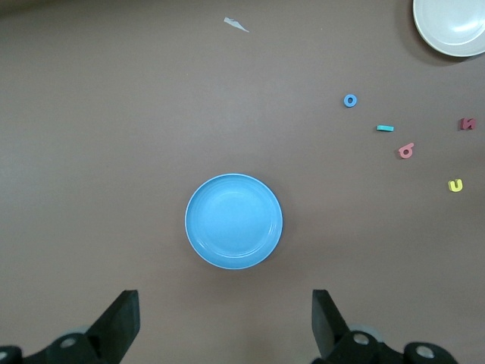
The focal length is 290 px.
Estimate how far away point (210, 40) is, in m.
0.581
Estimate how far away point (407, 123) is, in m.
0.592
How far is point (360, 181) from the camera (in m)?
0.605
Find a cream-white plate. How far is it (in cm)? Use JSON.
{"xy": [450, 26], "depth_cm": 56.9}
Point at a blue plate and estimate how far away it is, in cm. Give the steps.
Pixel: (233, 214)
Endpoints: (185, 221), (282, 221)
Apparent size = 282 − 185 = 97 px
Physical size ≈ 19.7 cm
Depth = focal length × physical size / apparent size = 290 × 19.7 / 97 = 58.9 cm
